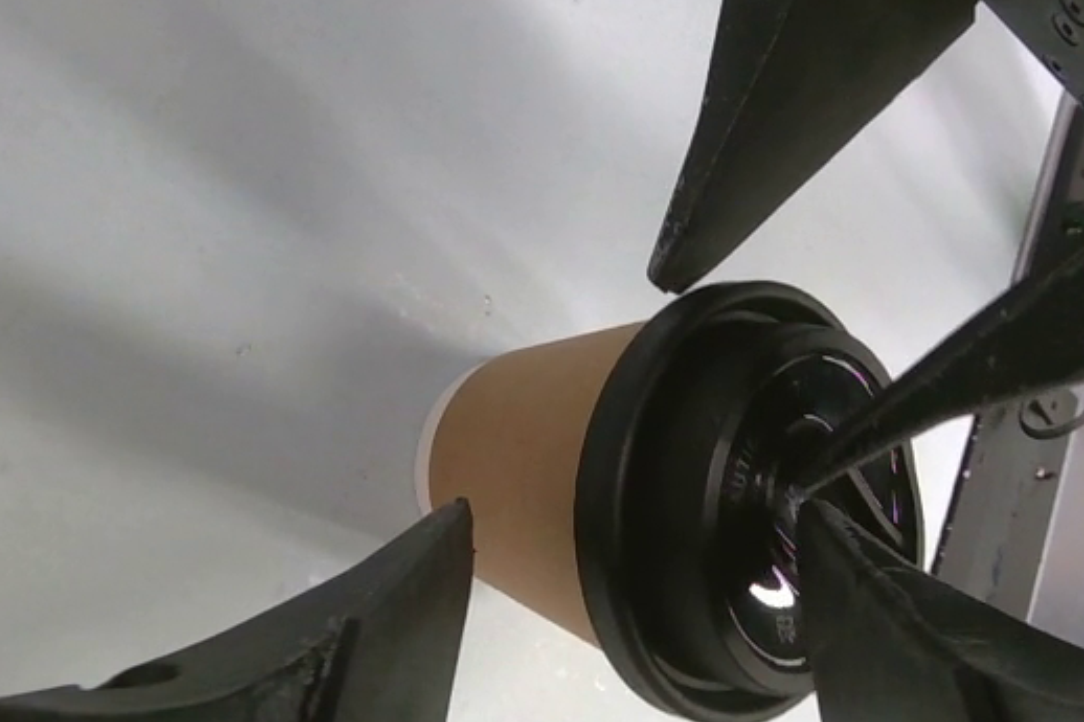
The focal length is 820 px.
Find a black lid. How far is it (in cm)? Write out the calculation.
Position in the image: (729, 390)
Edges: (662, 708), (767, 283)
Apparent size = √((767 − 662)² + (708 − 283)²) = 438 px
Actual size ≈ 8.2 cm
Distance from the camera = focal length × actual size / apparent size = 820 × 8.2 / 438 = 15.4 cm
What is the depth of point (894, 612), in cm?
9.6
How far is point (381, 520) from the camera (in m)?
0.207
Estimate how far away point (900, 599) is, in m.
0.100
